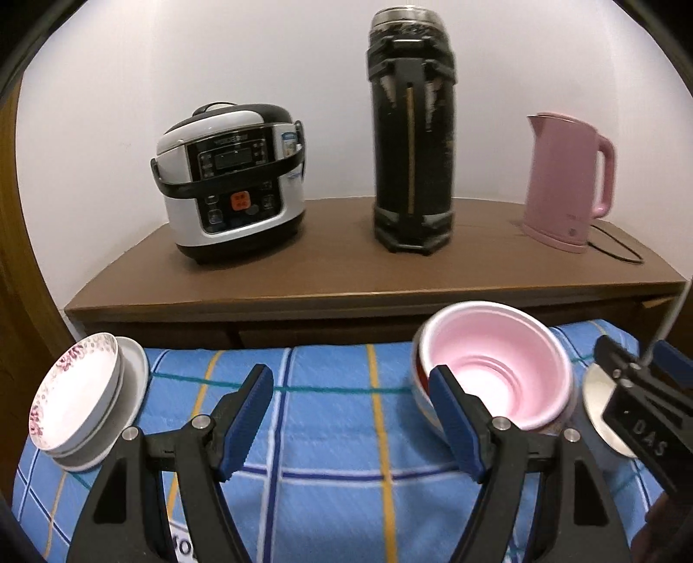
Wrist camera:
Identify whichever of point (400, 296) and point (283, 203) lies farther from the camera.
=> Point (283, 203)
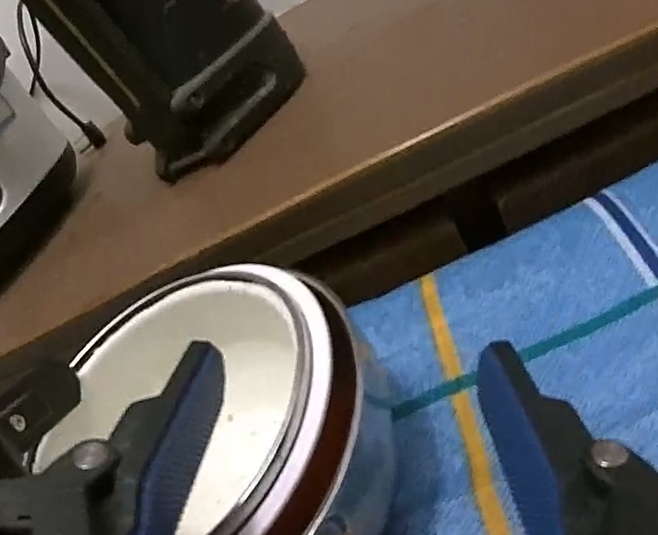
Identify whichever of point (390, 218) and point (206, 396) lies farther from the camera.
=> Point (390, 218)
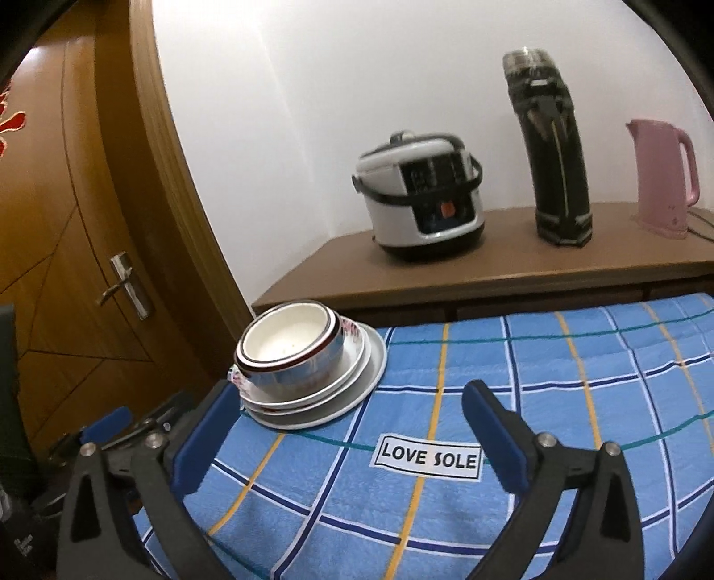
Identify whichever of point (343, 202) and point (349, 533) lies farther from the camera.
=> Point (343, 202)
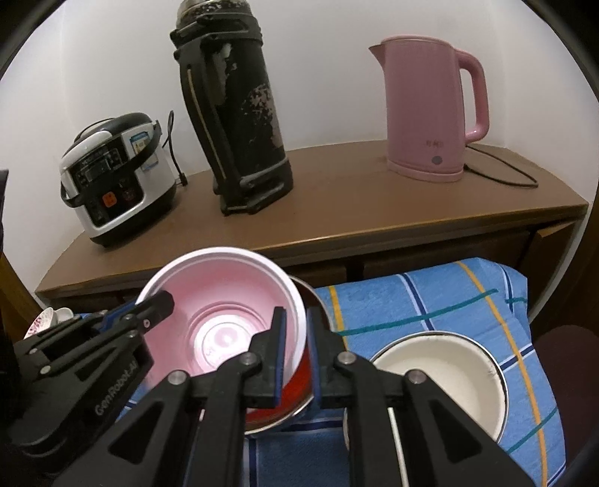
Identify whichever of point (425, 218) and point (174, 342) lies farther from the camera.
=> Point (425, 218)
